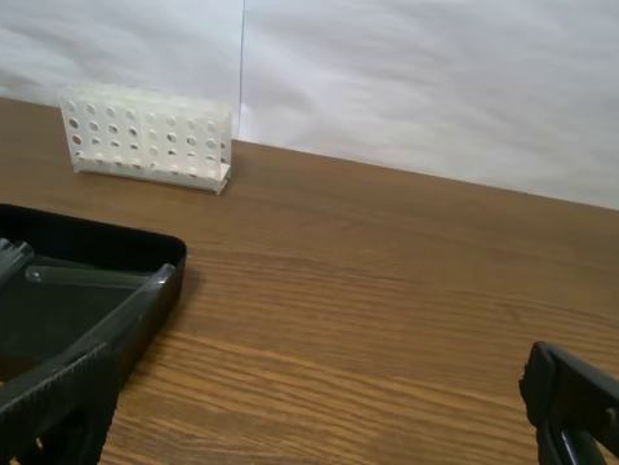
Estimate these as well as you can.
**Question:** How far do I shift left or right to line up with the white rack located at (145,134)? Report lengths in millimetres.
**Answer:** left by 201

**Question:** Distance the end effector must still advance to come level with the white rack located at (145,134)? Report lengths in millimetres. Leave out the unit.
**Answer:** 389

